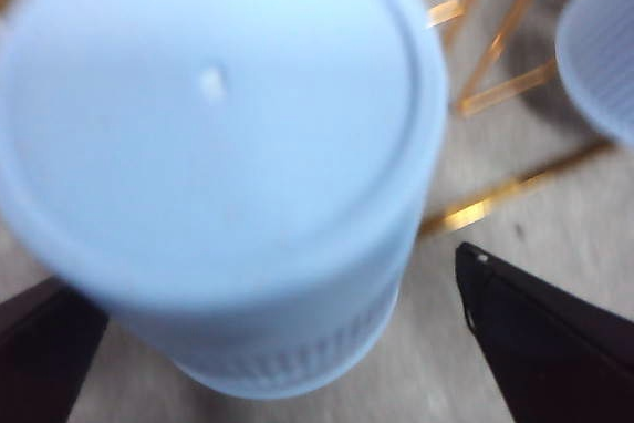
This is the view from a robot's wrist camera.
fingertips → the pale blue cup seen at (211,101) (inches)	3
